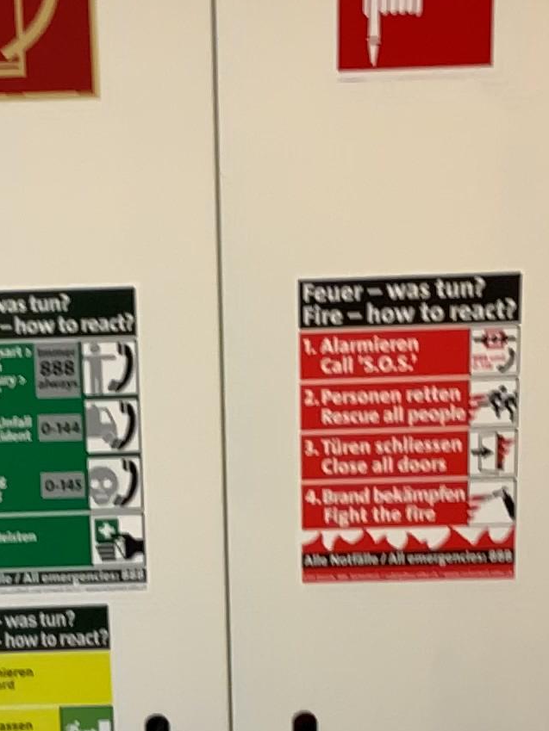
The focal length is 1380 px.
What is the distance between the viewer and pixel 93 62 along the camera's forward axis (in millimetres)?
1221

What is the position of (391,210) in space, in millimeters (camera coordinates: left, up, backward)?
(-103, 137, -1255)

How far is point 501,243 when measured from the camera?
1264 mm

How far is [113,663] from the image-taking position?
1.29 m

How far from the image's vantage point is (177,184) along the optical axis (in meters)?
1.24

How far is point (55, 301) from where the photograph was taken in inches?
49.0

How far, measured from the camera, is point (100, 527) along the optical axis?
1274 mm

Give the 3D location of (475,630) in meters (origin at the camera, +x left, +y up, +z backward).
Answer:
(-0.19, -0.25, -1.31)

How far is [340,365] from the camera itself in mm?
1270

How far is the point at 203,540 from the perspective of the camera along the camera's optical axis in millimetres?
1283

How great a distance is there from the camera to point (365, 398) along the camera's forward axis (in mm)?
1275

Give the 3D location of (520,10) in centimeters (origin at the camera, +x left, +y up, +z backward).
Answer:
(-21, 31, -124)
